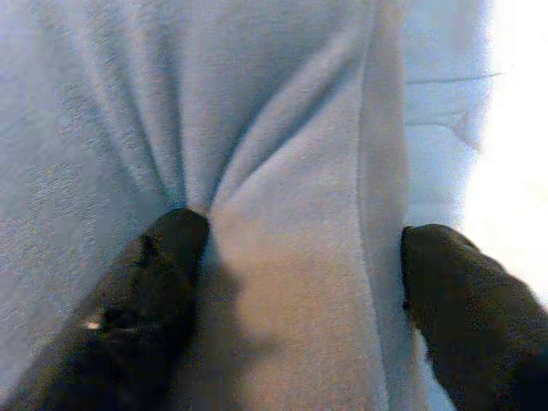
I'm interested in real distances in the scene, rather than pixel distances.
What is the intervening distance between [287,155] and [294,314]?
3.8 cm

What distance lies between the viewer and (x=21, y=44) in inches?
3.39

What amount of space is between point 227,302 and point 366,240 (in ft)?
0.12

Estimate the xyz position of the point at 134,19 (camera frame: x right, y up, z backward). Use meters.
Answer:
(-0.032, 0.042, -0.079)

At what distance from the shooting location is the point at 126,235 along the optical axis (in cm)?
9.2

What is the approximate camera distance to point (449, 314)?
0.07 m

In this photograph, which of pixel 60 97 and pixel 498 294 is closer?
pixel 498 294

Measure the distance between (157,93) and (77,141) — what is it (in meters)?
0.02

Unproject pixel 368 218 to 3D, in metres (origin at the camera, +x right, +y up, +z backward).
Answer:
(0.023, -0.004, -0.083)

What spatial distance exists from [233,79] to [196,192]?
3.2 centimetres

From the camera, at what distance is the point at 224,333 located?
7.7 cm

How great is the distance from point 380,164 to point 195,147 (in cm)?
4.8

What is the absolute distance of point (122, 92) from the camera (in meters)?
0.09

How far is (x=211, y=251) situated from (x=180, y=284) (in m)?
0.01

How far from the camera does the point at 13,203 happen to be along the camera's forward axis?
0.08m

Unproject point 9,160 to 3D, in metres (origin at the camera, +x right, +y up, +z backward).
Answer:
(-0.064, 0.010, -0.084)

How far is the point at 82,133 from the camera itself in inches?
3.49

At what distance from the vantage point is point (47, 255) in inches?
3.30

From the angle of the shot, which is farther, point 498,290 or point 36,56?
point 36,56

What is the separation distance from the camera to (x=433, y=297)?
7.8cm

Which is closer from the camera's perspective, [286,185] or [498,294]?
[498,294]
